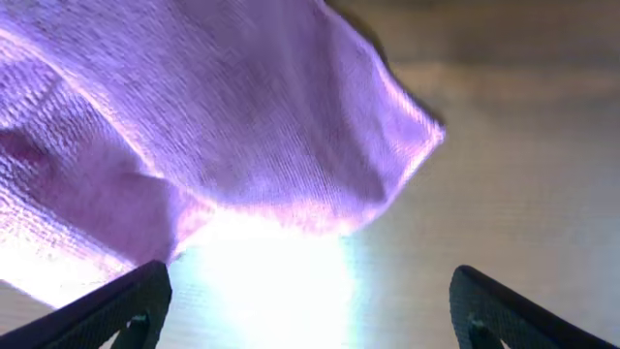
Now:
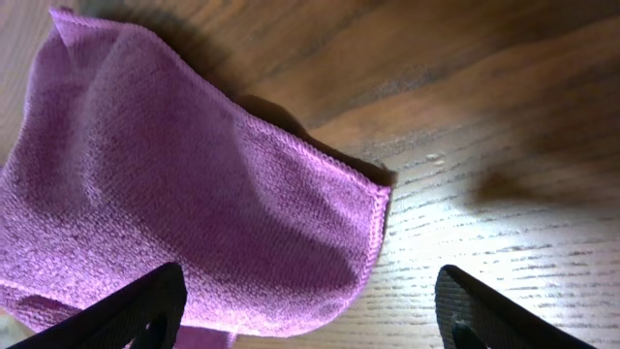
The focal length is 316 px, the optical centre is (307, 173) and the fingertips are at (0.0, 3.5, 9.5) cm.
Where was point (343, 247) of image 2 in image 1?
[383, 171]
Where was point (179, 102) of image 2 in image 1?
out of view
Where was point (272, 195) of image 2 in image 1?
[356, 106]
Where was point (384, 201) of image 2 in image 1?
[435, 144]
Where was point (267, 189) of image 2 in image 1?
[354, 100]
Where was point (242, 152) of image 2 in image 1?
[340, 57]
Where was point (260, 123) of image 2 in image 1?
[361, 39]
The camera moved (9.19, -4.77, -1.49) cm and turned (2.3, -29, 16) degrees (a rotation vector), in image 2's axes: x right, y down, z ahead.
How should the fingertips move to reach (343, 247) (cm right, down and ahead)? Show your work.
In image 1: (383, 171)
Lens distortion: small
Corrected for the turn = (383, 171) rotated by (-2.3, 29, -16) degrees = (591, 130)
Disparity in x = 591 - 343 = 248 px
Pixels from centre = 591 - 307 = 284 px
Depth = (focal length · move right - pixels from centre · move ahead) / disparity = (316 · 9.19 - 284 · (-1.49)) / 248 = (2904.04 - (-423.16)) / 248 = 3327.2 / 248 = 13.4 cm
Right of the camera = (x - centre x) · depth / focal length = (343 - 307) · 13.4 / 316 = 1.5 cm
Down from the camera = (y - centre y) · depth / focal length = (247 - 173) · 13.4 / 316 = 3.1 cm
Offset = (right, down, depth) - fingertips = (1.5, 3.1, 13.4) - (0.0, 3.5, 9.5) = (1.5, -0.4, 3.9) cm
Between the fingers? no
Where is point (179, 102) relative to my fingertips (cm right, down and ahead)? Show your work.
In image 1: out of view, so can't triangulate
Estimated depth ≈ 14.2 cm
Right of the camera = (x - centre x) · depth / focal length = (179 - 307) · 14.2 / 316 = -5.8 cm
Down from the camera = (y - centre y) · depth / focal length = (102 - 173) · 14.2 / 316 = -3.2 cm
Offset = (right, down, depth) - fingertips = (-5.8, -3.2, 14.2) - (0.0, 3.5, 9.5) = (-5.8, -6.7, 4.7) cm
Between the fingers? no
